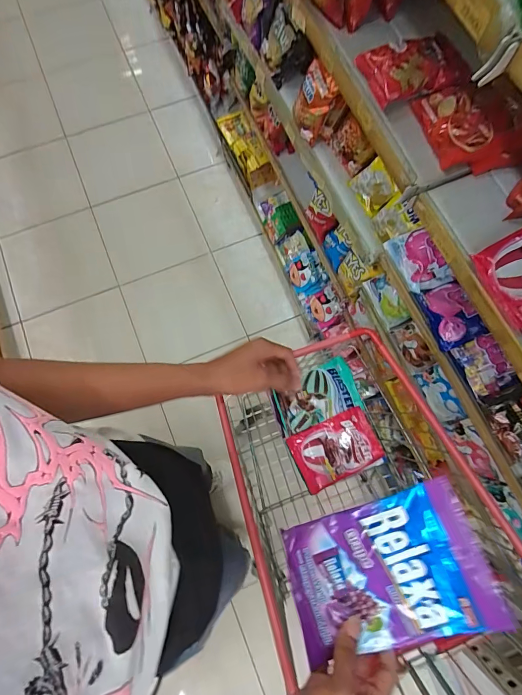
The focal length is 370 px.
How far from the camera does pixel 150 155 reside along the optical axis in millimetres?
1632

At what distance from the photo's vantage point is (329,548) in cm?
39.7

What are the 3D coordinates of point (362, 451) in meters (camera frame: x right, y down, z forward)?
(0.237, 0.243, 0.858)

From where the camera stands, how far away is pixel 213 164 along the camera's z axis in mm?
1589

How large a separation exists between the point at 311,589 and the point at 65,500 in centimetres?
26.8

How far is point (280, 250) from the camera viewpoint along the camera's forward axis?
138.8 centimetres

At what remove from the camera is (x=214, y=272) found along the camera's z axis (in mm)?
1516

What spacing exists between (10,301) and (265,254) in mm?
1069

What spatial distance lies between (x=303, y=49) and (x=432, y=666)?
1.222 meters

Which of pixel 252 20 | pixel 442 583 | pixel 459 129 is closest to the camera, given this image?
pixel 442 583

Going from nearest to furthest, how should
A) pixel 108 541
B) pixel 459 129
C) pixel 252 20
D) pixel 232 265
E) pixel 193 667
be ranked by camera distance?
pixel 108 541 < pixel 459 129 < pixel 252 20 < pixel 193 667 < pixel 232 265

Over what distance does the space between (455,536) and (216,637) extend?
45.38 inches

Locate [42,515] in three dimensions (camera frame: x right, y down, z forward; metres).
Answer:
(-0.153, 0.118, 0.258)

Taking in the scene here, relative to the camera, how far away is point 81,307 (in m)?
1.479

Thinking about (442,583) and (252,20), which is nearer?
(442,583)

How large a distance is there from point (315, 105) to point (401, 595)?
888 millimetres

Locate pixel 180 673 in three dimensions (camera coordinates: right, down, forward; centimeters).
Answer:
(-24.7, 100.8, 114.0)

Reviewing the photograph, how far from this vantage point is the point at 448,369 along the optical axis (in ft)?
2.354

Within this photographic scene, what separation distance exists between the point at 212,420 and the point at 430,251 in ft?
2.441

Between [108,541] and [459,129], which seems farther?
[459,129]

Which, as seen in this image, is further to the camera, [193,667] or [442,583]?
[193,667]

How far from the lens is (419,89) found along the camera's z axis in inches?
24.60

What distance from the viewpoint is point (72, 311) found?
1475mm
